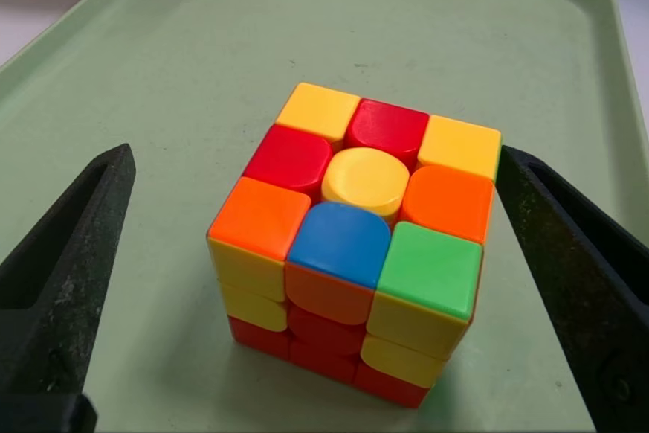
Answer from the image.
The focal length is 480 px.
What's the multicoloured plastic puzzle cube's width? 2.2 inches
Is the tray nearer the camera than the multicoloured plastic puzzle cube, or is it the reverse? the multicoloured plastic puzzle cube
